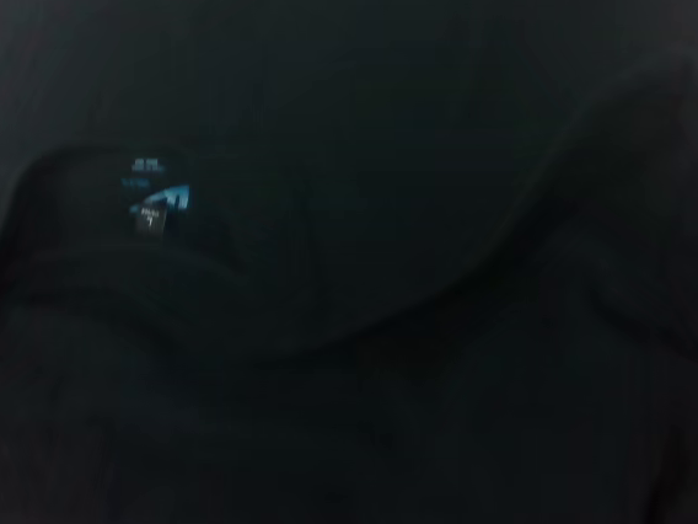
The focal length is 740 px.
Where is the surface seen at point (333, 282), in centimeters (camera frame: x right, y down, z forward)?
(-0.6, 0.8, 29.0)

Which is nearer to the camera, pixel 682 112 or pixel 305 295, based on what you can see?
pixel 682 112

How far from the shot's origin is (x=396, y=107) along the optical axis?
0.311 metres

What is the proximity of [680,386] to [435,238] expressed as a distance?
0.323ft

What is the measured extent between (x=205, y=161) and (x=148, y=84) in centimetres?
7.7

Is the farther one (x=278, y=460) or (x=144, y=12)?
(x=144, y=12)

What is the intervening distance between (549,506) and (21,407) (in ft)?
0.792

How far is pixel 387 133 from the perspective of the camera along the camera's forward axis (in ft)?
1.010

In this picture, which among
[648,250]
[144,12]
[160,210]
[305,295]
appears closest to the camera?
[648,250]

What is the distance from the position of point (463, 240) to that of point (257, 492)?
117 millimetres

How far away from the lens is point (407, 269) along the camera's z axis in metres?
0.276

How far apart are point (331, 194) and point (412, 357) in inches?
3.29

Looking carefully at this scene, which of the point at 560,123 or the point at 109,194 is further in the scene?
the point at 109,194

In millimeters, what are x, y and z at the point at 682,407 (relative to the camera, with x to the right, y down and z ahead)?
(95, 42, 213)

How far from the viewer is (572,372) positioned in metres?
0.232

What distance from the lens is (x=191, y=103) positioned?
377mm

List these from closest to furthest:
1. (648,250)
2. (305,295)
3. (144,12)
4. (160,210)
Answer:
(648,250) < (305,295) < (160,210) < (144,12)

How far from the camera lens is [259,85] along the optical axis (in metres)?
0.358

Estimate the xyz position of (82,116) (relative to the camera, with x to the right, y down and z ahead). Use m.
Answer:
(-0.146, -0.080, 0.416)

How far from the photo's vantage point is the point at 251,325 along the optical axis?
0.986 ft

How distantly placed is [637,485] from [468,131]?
0.466 ft

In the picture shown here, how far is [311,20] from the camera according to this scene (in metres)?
0.359

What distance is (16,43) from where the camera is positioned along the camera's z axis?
1.581 feet
